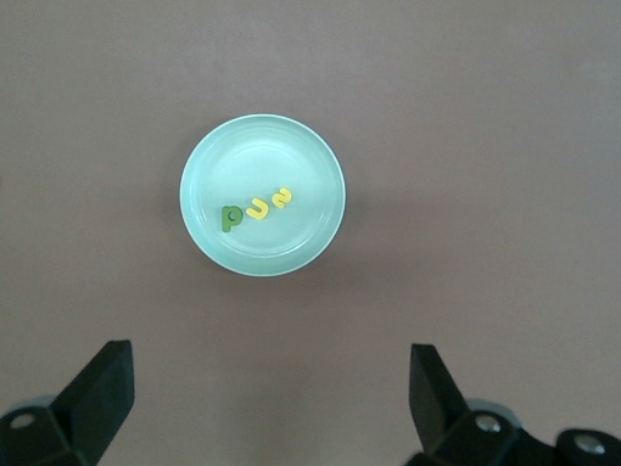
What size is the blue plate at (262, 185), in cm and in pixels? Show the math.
Actual span ≈ 19.8 cm
Edge pixels: (180, 195), (345, 195)
Apparent span = 345 - 180 = 165 px
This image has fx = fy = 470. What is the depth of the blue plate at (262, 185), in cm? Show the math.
Distance from the camera = focal length * actual span / apparent span = 470 * 19.8 / 165 = 56.4 cm
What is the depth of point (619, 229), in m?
0.629
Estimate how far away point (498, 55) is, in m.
0.587
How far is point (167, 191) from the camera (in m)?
0.586
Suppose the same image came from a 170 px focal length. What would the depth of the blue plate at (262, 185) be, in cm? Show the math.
Distance from the camera = focal length * actual span / apparent span = 170 * 19.8 / 165 = 20.4 cm
